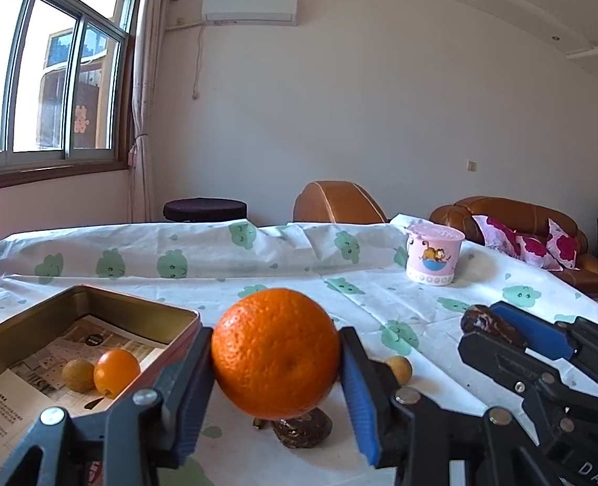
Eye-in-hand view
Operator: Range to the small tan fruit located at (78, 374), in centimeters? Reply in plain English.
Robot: I'd estimate 17.9 cm.
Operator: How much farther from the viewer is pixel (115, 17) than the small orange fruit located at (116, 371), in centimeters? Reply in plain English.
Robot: Roughly 153.8 cm.
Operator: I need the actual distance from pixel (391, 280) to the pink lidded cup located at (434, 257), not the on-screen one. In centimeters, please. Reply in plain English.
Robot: I get 8.0 cm.
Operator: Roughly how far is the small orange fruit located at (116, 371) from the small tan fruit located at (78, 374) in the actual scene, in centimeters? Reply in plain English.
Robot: 3.4 cm
